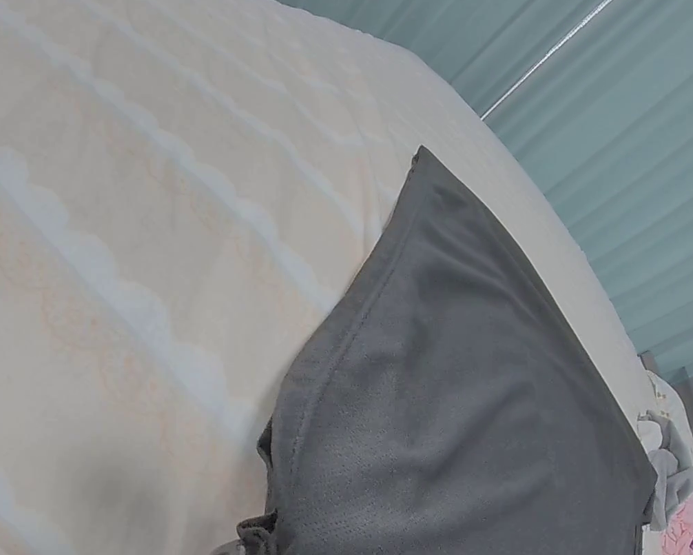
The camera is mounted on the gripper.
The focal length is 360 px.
Depth to point x=198, y=413, please.
Answer:
Roughly 10.4 cm.
Which is the closer of the two, point x=551, y=376 or point x=259, y=154?
Answer:
Point x=259, y=154, it seems.
Depth estimate for point x=127, y=510, please.
Answer:
The depth is 7.5 cm.
Distance, point x=551, y=376 to point x=323, y=424?
Answer:
28.5 cm
What is the depth value of point x=501, y=302?
Answer:
It's about 31.4 cm away.
How far back from the lens is point x=439, y=61?
Answer:
Roughly 148.6 cm.
how about point x=323, y=424, is it farther than 18 cm from the camera
Answer:
No
